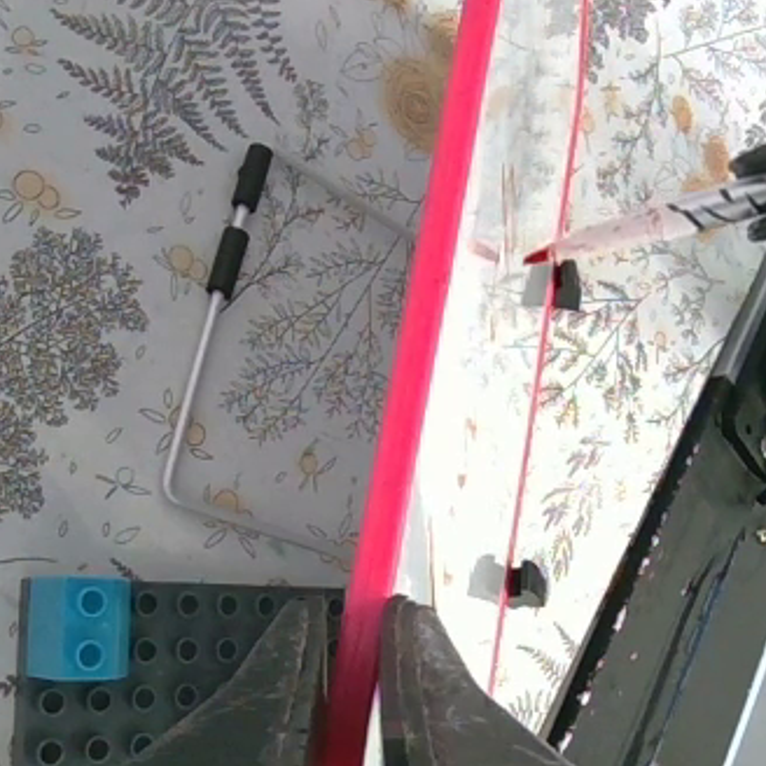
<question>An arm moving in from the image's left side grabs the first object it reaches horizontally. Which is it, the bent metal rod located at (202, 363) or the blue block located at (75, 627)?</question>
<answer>The blue block</answer>
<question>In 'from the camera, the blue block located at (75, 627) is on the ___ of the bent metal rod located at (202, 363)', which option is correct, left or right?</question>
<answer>Left</answer>
